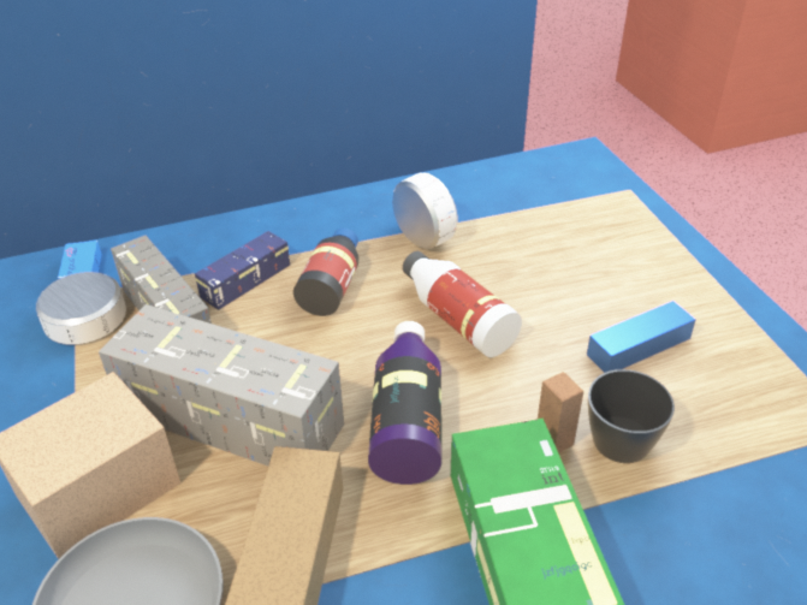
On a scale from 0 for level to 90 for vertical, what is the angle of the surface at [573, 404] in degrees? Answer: Around 90 degrees
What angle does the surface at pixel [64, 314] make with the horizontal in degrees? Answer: Around 2 degrees
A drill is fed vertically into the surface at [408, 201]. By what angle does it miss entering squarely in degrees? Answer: Around 90 degrees
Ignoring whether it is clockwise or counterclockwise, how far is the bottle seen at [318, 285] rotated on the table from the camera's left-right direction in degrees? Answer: Around 76 degrees
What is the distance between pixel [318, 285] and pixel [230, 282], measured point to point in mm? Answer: Around 103 millimeters
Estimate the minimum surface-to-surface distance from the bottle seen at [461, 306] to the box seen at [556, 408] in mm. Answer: Around 100 millimeters
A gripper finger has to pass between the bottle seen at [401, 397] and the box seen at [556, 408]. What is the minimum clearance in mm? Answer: Around 86 millimeters
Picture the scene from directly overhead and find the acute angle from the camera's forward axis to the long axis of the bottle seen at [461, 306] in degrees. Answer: Around 36 degrees
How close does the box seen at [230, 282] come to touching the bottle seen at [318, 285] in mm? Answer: Around 33 millimeters
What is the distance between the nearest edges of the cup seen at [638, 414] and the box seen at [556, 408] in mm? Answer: Around 7 millimeters
